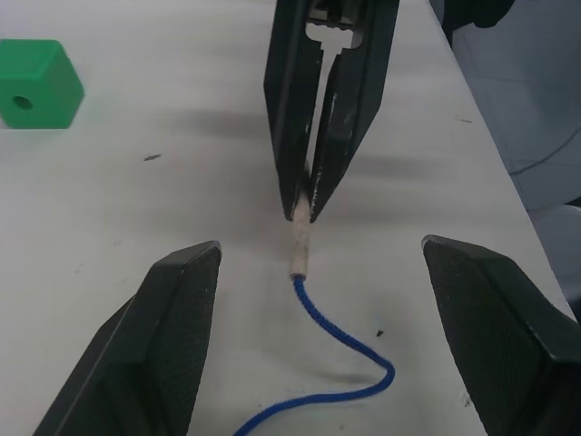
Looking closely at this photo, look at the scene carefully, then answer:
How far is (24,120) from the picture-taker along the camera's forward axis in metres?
0.170

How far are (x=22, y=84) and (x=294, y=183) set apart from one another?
13.6 cm

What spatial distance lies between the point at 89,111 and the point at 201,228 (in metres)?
0.106

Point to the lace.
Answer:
(299,248)

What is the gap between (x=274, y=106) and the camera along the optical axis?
102 mm

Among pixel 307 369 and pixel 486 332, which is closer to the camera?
pixel 486 332

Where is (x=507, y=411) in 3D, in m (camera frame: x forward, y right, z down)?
(0.064, 0.040, 0.036)

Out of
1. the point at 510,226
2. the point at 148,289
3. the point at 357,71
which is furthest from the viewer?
the point at 510,226

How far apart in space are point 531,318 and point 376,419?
5.8 cm

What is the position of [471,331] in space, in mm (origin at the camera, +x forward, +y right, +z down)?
(76, 39, 25)

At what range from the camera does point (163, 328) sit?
0.062 meters

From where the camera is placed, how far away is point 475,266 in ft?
0.246

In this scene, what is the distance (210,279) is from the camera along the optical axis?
92 millimetres

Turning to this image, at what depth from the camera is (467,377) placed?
78 mm

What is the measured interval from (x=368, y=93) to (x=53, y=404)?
0.099 m

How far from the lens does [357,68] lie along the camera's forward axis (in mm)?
101

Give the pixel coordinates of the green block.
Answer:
(36,84)

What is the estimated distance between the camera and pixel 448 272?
8.7 cm

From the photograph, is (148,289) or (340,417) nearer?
(148,289)
